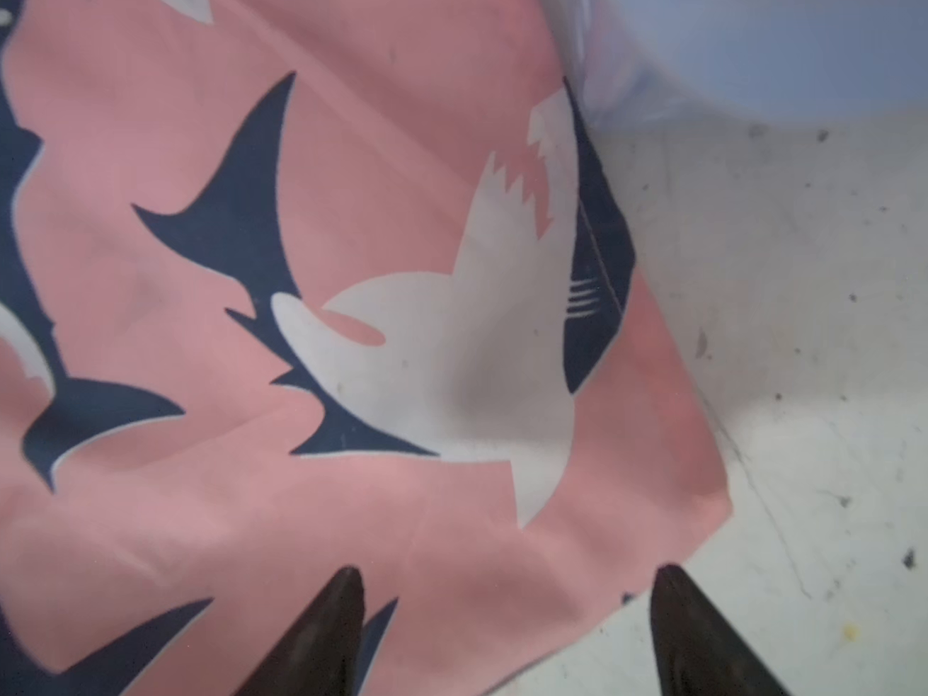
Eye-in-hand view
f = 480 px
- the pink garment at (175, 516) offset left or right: 9 cm left
